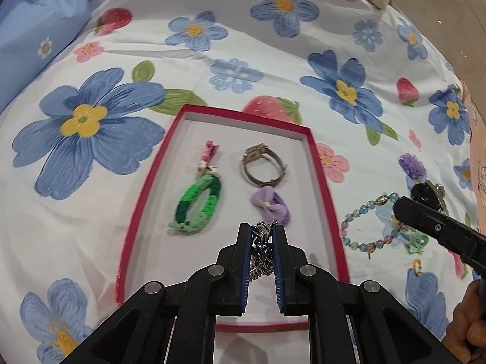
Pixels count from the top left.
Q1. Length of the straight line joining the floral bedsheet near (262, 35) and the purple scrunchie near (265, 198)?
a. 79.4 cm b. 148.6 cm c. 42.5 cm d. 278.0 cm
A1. c.

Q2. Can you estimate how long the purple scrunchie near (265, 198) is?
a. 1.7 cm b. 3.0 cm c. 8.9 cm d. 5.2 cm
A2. d.

